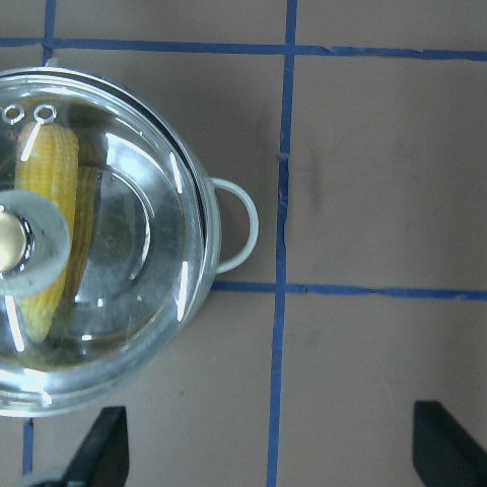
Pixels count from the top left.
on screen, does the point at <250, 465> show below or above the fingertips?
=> Below
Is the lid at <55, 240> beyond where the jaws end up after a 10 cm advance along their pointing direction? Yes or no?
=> Yes
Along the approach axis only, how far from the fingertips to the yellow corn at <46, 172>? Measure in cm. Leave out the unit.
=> 22.2
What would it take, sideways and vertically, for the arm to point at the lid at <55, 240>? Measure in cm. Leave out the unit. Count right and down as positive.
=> (-12.5, -4.7)
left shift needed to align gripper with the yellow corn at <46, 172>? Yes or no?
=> Yes
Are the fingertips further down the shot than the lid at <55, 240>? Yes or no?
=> Yes
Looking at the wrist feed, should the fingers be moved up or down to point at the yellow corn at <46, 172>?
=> up
